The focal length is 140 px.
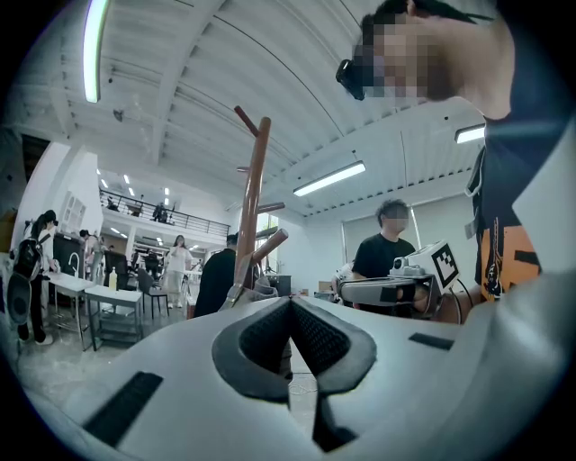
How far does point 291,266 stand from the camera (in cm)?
453.9

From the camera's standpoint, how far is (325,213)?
394.1cm

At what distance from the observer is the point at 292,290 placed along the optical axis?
4359 mm

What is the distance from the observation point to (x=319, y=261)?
387.4 cm

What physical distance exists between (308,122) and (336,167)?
3.156ft

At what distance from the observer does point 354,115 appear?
123.8 cm

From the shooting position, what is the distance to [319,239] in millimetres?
3988

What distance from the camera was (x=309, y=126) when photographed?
1455mm

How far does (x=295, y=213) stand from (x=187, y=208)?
5.396 meters

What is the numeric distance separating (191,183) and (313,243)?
3.478 m

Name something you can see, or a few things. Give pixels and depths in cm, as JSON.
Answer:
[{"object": "rack", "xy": [253, 208], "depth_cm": 26.2}]

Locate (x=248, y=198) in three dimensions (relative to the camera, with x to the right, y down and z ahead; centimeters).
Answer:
(-7.9, -6.2, 26.5)

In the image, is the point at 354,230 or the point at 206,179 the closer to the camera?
the point at 206,179

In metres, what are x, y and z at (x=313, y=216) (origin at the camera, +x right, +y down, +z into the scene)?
(0.807, -0.401, 4.204)

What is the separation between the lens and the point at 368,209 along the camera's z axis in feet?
10.187

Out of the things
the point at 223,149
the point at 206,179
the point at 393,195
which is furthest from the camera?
the point at 393,195

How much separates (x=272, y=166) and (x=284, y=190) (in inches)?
31.24
